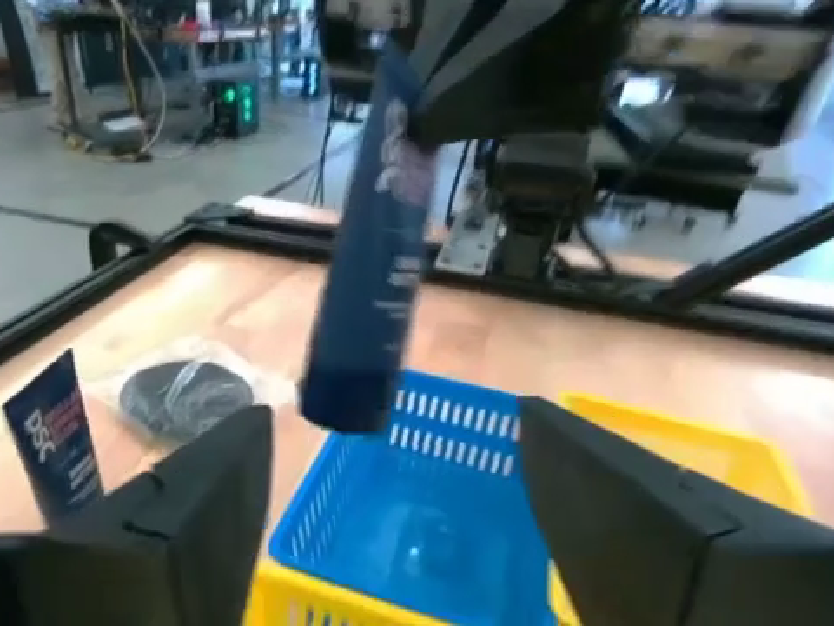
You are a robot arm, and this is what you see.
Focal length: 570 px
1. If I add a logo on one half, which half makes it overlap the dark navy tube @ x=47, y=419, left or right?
Left
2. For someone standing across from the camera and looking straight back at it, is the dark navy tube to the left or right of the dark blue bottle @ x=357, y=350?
Right
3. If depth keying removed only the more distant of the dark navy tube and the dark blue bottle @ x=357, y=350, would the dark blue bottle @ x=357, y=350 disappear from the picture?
No
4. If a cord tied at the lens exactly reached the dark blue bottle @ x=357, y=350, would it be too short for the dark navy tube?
Yes
